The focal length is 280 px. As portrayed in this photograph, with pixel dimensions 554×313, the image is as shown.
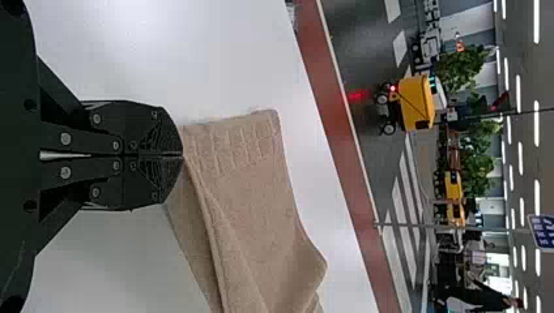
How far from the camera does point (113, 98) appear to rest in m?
0.24

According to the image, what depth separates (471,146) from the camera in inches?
333.70

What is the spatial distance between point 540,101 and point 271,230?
8.74 m

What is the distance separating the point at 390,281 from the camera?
400.5 cm

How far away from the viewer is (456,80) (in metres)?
7.79

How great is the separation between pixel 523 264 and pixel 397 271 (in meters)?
5.14

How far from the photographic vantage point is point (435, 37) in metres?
8.13

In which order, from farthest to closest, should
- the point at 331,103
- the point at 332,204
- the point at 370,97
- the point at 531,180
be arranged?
the point at 531,180, the point at 370,97, the point at 331,103, the point at 332,204

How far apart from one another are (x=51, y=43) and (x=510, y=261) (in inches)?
403.86

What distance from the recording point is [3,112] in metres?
0.10

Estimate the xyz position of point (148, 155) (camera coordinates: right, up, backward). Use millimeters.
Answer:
(-86, 0, -188)

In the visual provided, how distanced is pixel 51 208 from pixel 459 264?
30.245 ft

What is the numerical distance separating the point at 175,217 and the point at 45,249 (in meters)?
0.10

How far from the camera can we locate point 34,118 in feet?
0.37

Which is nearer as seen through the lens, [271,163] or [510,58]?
[271,163]

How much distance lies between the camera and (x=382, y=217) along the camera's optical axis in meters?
4.01

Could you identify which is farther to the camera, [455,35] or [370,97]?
[455,35]

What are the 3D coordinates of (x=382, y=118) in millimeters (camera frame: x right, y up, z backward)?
(1635, 582, -4396)

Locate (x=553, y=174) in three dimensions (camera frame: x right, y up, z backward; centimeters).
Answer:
(614.9, -41.9, -624.6)

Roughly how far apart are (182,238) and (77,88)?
0.525 feet

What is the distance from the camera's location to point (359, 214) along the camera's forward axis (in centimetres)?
321.1

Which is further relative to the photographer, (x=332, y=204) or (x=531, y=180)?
(x=531, y=180)

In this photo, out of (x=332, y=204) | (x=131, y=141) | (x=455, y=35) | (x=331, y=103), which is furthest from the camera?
(x=455, y=35)
